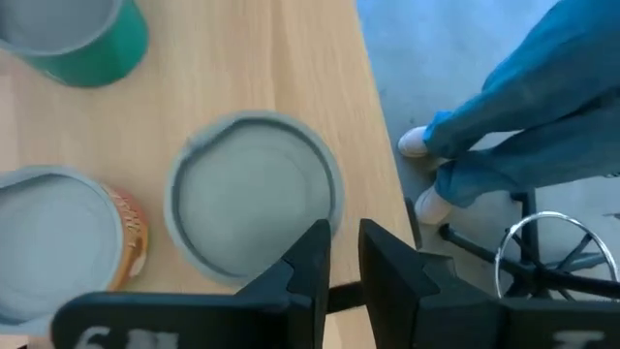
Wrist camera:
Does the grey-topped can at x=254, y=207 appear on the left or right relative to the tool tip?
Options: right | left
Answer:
left
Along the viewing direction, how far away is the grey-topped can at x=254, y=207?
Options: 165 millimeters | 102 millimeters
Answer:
165 millimeters
